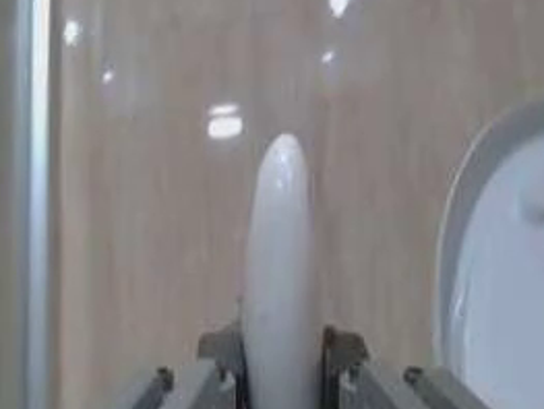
Is it the surface at (98, 224) or the surface at (514, 288) that's closer to the camera?
the surface at (514, 288)

i need the depth for the surface at (79, 98)
Roughly is fine.
921 millimetres

What's the camera's distance to the surface at (178, 209)? Roughly is fine.
881 millimetres

please estimate depth for the surface at (480, 238)
Roughly is fine.
608 millimetres

Estimate how far the surface at (98, 224) lies from the surface at (505, 385) in the physical scene. Roughly is fine.
537 millimetres

The surface at (505, 385) or the surface at (178, 36), farther from camera?
the surface at (178, 36)

What is the true 3D distance from the surface at (79, 98) to the surface at (480, 238)? Roughly is fine.
569 millimetres

